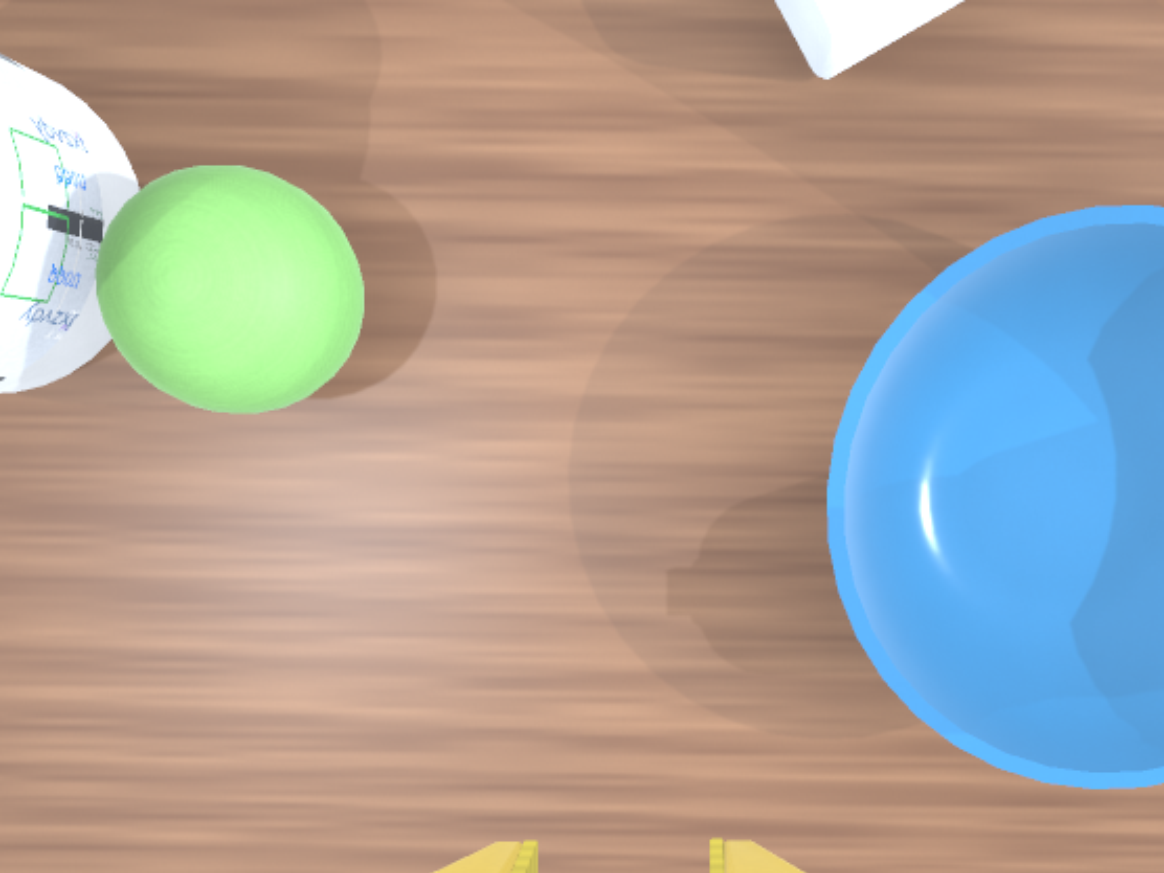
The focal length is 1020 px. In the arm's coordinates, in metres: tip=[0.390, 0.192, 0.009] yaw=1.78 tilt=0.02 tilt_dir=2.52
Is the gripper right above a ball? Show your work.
Ball: pixel (229, 289)
Spot straight below the gripper: (653, 664)
Error right in the picture ~ -0.063 m
Error up in the picture ~ 0.072 m
Picture right, in the arm's axes = (cos(yaw), sin(yaw)) = (cos(1.78), sin(1.78)) = (-0.208, 0.978)
Picture up, in the arm's axes = (-sin(yaw), cos(yaw)) = (-0.978, -0.208)
Move = error right * picture right + error up * picture up = -0.063 * (-0.208, 0.978) + 0.072 * (-0.978, -0.208) = (-0.057, -0.077) m
New position = tip + move = (0.390, 0.192) + (-0.057, -0.077) = (0.333, 0.115) m
Distance to move = sqrt((-0.057)**2 + (-0.077)**2) = 0.096 m
Lined up (within 0.02 m)? 0.096 >= 0.02, so no
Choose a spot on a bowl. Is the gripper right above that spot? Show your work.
Bowl: pixel (1118, 497)
Spot straight below the gripper: (653, 664)
Error right in the picture ~ 0.093 m
Error up in the picture ~ 0.033 m
Picture right, in the arm's axes = (cos(yaw), sin(yaw)) = (cos(1.78), sin(1.78)) = (-0.208, 0.978)
Picture up, in the arm's axes = (-sin(yaw), cos(yaw)) = (-0.978, -0.208)
Move = error right * picture right + error up * picture up = 0.093 * (-0.208, 0.978) + 0.033 * (-0.978, -0.208) = (-0.052, 0.084) m
New position = tip + move = (0.390, 0.192) + (-0.052, 0.084) = (0.338, 0.276) m
Distance to move = sqrt((-0.052)**2 + 0.084**2) = 0.099 m
Lined up (within 0.02 m)? 0.099 >= 0.02, so no
